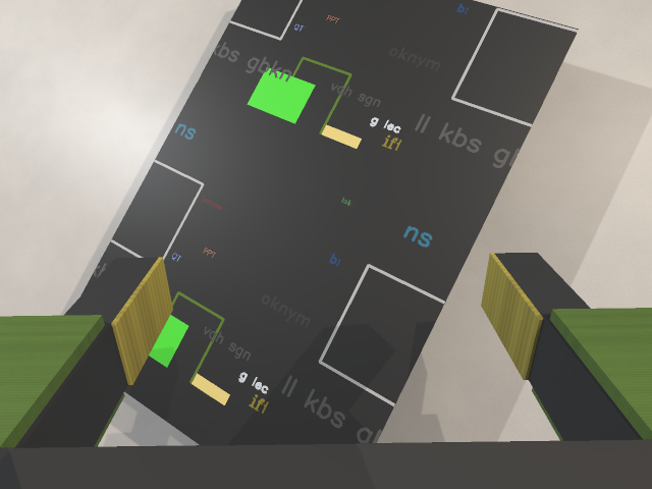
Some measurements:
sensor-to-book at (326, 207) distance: 8 inches.
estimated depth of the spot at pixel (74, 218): 10 inches.
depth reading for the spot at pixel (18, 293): 10 inches.
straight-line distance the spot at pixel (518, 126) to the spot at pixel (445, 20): 2 inches.
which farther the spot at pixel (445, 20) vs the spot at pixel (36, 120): The spot at pixel (36, 120).
